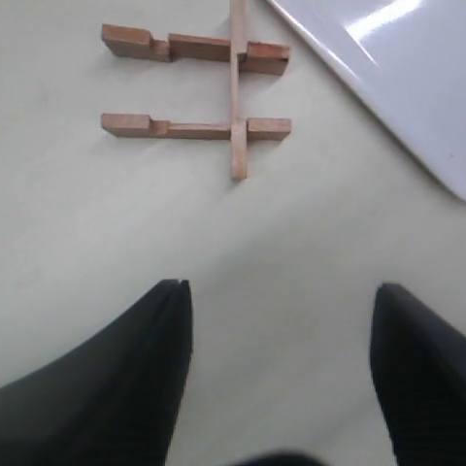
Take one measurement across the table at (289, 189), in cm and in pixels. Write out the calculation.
Actual span ≈ 19.2 cm
Endpoints: (289, 31), (289, 447)
Span in pixels = 447 − 31 = 416 px
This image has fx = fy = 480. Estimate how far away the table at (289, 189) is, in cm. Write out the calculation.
Depth = focal length × actual span ÷ span in pixels = 480 × 19.2 ÷ 416 = 22.2 cm
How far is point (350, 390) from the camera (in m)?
0.227
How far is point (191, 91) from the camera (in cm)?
21.5
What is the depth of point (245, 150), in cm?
19.7
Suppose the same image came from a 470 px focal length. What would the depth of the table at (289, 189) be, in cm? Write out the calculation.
Depth = focal length × actual span ÷ span in pixels = 470 × 19.2 ÷ 416 = 21.7 cm
